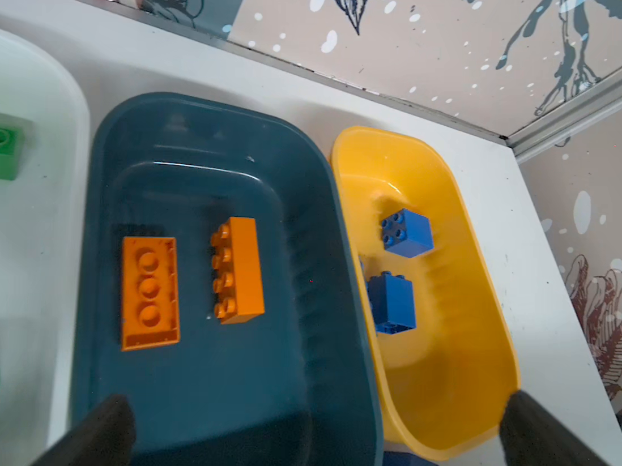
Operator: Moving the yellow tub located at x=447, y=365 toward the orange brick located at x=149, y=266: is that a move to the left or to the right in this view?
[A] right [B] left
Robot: [B]
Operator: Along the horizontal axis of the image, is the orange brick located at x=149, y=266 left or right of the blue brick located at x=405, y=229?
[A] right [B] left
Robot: [B]
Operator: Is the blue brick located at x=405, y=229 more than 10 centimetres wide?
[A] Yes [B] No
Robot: [B]
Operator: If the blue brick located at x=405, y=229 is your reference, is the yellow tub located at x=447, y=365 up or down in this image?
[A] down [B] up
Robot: [A]
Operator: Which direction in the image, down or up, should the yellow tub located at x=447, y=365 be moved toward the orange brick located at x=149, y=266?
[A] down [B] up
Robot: [B]
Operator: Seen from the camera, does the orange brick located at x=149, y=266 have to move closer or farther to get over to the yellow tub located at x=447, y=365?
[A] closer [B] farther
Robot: [B]
